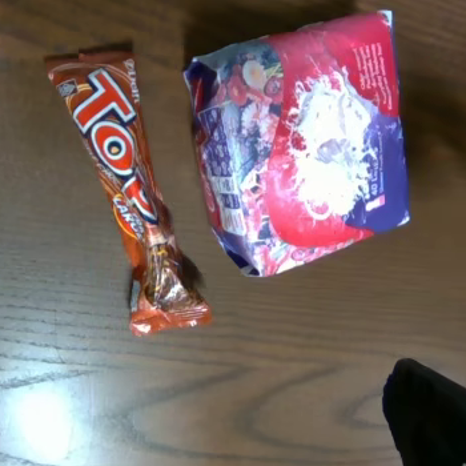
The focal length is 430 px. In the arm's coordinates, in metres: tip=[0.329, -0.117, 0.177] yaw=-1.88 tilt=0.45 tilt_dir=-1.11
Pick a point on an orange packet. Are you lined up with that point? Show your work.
Orange packet: pixel (92, 77)
Spot straight below the gripper: (79, 240)
Error right in the picture ≈ 0.006 m
Error up in the picture ≈ 0.093 m
Picture right, in the arm's axes = (cos(yaw), sin(yaw)) = (cos(-1.88), sin(-1.88)) = (-0.304, -0.953)
Picture up, in the arm's axes = (-sin(yaw), cos(yaw)) = (0.953, -0.304)
Move = error right × picture right + error up × picture up = 0.006 × (-0.304, -0.953) + 0.093 × (0.953, -0.304) = (0.087, -0.034) m
New position = tip + move = (0.329, -0.117) + (0.087, -0.034) = (0.416, -0.151) m
Length of the move = √(0.087² + (-0.034)²) = 0.093 m
Lined up (within 0.02 m)? 0.093 ≥ 0.02, so no
